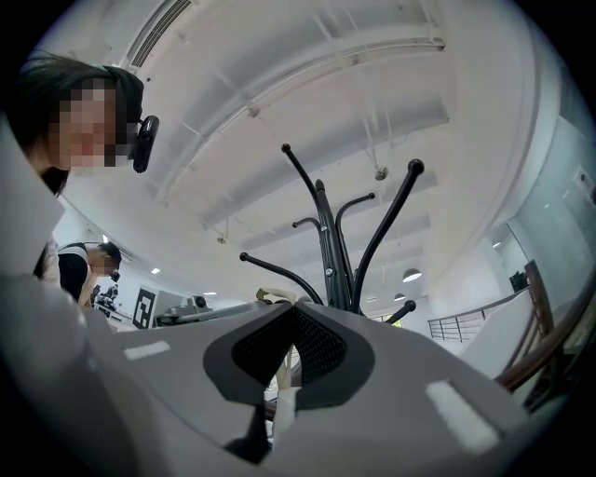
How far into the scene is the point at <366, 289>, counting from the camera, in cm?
481.8 cm.
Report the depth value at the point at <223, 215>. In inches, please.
116.0 in.
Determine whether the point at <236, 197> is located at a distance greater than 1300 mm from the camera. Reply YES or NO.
YES.
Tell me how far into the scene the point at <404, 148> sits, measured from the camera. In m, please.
1.761 m.
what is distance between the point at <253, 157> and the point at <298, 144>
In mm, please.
736 mm.
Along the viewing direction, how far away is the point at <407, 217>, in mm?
2843 mm.
